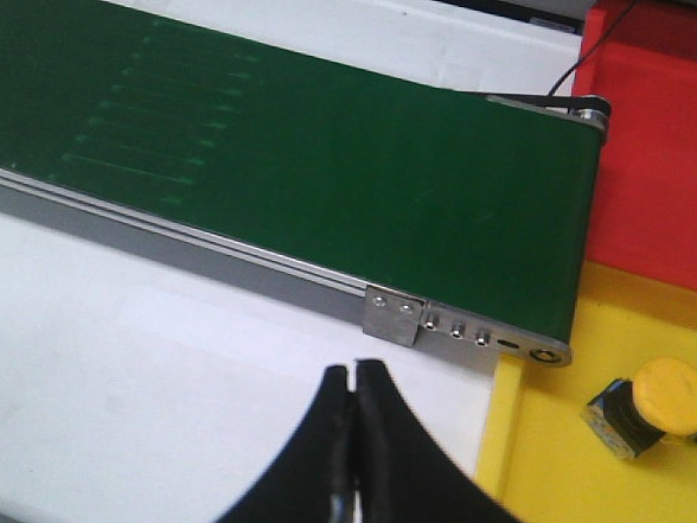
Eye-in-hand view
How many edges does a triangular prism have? Nine edges
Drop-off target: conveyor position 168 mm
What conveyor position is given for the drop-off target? 168 mm
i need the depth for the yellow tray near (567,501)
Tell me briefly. Around 33.7 cm.
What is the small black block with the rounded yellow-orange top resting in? It is resting in the yellow tray.
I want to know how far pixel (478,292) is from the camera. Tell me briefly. It's 32.1 cm away.
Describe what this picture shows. A green conveyor belt with a metal frame stands over a white surface, with a red tray and a yellow tray at the right and a dark gripper at the bottom edge.
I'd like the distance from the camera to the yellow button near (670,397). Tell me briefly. Roughly 28.8 cm from the viewpoint.
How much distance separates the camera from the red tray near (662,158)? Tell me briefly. About 44.8 cm.
